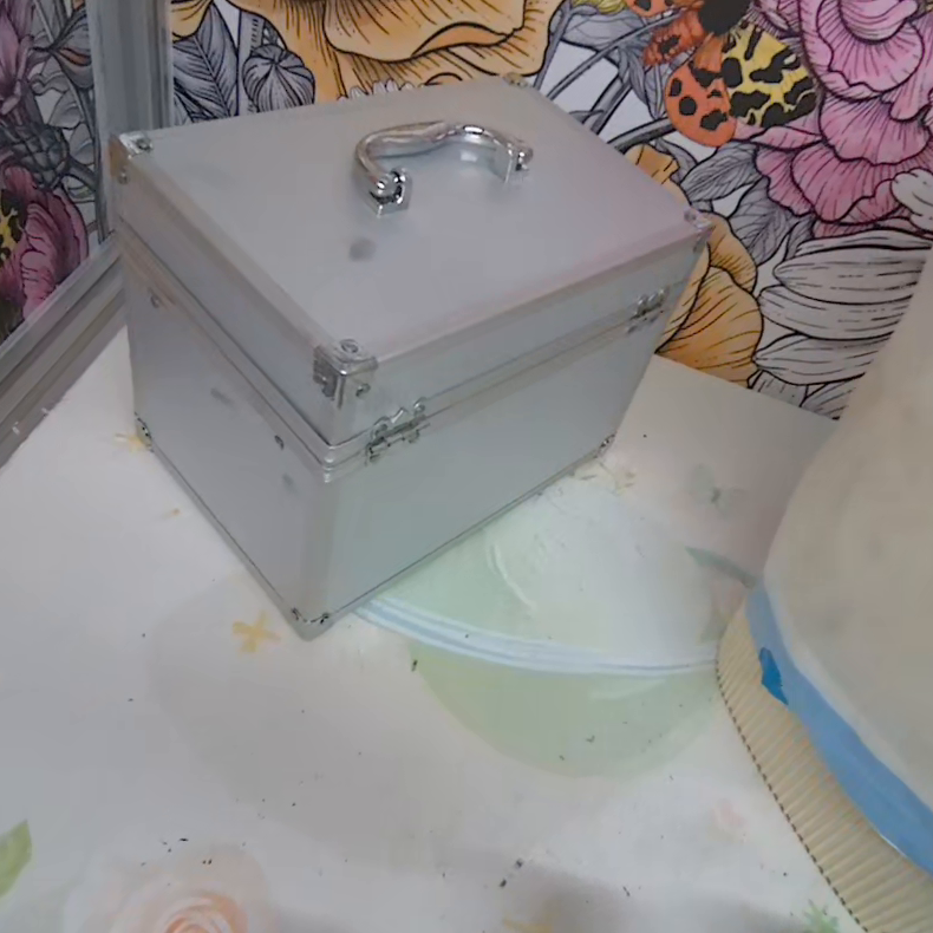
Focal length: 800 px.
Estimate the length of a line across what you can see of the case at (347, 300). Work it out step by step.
Actual span ≈ 28.1 cm
Edge pixels: (148, 431), (598, 138)
Span in pixels = sqrt((598 - 148)^2 + (431 - 138)^2) = 537 px
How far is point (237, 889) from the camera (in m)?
0.32
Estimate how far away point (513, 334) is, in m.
0.34
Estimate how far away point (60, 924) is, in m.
0.30
